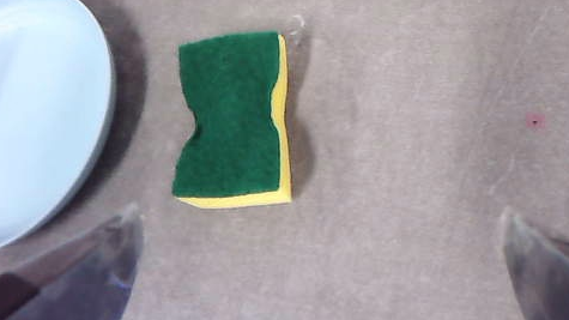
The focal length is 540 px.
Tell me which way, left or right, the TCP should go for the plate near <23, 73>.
Left.
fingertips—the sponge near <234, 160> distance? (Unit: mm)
176 mm.
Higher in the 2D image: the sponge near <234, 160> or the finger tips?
The sponge near <234, 160>.
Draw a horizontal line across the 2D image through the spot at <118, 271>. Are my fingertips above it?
Yes.
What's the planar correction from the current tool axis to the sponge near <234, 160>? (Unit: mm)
50 mm to the left, then 58 mm down.
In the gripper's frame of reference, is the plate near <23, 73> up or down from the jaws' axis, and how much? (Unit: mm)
42 mm down.
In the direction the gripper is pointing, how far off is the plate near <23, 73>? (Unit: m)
0.273 m.
